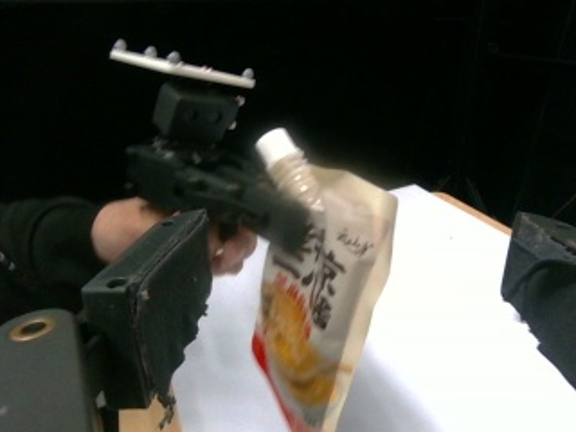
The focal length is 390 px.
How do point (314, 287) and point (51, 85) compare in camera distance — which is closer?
point (314, 287)

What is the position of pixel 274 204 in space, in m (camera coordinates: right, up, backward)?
(-0.006, 0.006, -0.201)

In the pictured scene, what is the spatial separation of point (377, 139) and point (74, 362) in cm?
141.2

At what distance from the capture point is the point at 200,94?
0.25m

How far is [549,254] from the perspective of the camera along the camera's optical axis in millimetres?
78

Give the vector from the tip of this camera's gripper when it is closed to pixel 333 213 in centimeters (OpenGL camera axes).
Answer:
(0.4, 0.8, -6.6)

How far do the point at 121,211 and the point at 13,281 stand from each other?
0.11 meters

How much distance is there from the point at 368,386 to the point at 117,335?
0.34m

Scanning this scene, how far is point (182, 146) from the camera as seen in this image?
0.865ft

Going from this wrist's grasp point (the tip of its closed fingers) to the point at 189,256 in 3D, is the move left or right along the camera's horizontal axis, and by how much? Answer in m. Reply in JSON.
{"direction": "left", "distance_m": 0.038}

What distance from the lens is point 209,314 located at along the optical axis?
46.2 centimetres

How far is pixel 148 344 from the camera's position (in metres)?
0.07

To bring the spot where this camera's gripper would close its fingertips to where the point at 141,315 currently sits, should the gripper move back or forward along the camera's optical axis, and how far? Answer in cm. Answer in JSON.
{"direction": "back", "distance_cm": 4.4}

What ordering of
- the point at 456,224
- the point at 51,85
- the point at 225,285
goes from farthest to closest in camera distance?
the point at 51,85 → the point at 456,224 → the point at 225,285

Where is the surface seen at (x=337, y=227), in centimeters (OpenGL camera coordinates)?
(2.2, -0.5, -17.4)

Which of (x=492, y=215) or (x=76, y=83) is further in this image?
(x=492, y=215)

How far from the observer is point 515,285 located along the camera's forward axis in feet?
0.29

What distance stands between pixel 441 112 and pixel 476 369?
132.8 cm

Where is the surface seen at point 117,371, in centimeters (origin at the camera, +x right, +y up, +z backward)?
(-2.9, -2.6, -6.8)

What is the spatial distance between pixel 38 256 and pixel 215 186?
158 mm

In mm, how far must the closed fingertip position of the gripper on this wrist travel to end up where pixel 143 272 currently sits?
60

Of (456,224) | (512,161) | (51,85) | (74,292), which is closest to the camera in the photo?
(74,292)

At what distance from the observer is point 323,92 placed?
1.20m

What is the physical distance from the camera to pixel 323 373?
19.0cm

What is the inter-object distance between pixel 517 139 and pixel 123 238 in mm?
1486

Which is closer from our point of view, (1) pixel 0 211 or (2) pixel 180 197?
(2) pixel 180 197

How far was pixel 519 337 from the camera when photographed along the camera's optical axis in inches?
15.47
